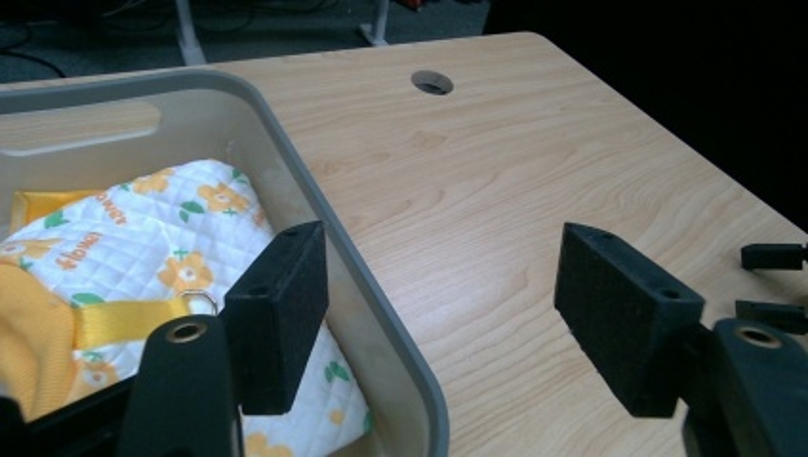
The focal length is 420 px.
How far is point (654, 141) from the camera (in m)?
0.481
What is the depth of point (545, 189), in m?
0.388
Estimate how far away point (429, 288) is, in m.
0.294
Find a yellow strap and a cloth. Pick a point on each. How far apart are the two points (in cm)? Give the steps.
Yellow strap: at (113, 320), depth ≈ 19.1 cm
Cloth: at (138, 242), depth ≈ 22.4 cm
Gap in the image plane ≈ 3.7 cm
Depth gap = 22.4 - 19.1 = 3.3 cm
Straight-line distance = √(gap in the image plane² + depth gap²) = √(3.7² + 3.3²) = 5.0 cm
